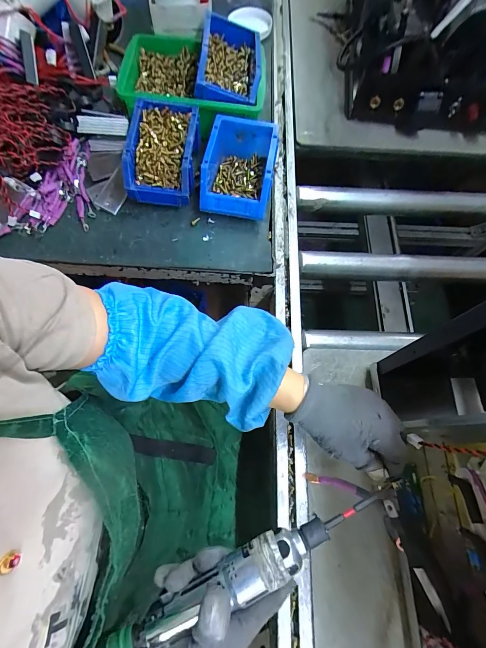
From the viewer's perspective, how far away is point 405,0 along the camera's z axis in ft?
1.781

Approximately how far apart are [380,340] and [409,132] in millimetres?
470

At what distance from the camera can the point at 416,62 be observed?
57.0 cm

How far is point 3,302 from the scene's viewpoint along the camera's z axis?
0.658 feet

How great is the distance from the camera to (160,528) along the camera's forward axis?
0.398m

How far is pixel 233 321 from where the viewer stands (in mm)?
331

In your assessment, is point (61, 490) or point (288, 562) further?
point (288, 562)

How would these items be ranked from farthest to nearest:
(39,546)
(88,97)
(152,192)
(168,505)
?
(88,97) > (152,192) > (168,505) > (39,546)

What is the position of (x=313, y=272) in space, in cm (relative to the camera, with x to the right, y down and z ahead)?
(13.0, -9.5, 56.5)

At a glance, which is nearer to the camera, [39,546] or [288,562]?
[39,546]

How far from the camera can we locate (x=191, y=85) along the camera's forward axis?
2.000 ft

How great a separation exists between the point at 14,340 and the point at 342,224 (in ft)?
2.862

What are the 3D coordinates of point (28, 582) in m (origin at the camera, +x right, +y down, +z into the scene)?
(-0.130, 0.156, 0.186)

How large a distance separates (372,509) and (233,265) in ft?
1.258

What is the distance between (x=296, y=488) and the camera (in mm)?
409

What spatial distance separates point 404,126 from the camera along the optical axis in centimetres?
63.7

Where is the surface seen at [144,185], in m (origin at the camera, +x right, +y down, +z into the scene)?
(-0.156, -0.218, 0.488)

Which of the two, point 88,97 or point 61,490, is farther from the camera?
point 88,97

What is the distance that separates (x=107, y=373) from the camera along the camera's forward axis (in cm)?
29.9

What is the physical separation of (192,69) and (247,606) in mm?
828

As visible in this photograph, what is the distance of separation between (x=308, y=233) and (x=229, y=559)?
81.6 centimetres

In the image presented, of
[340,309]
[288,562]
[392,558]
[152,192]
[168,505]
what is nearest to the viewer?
[288,562]

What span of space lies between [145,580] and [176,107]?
686 millimetres
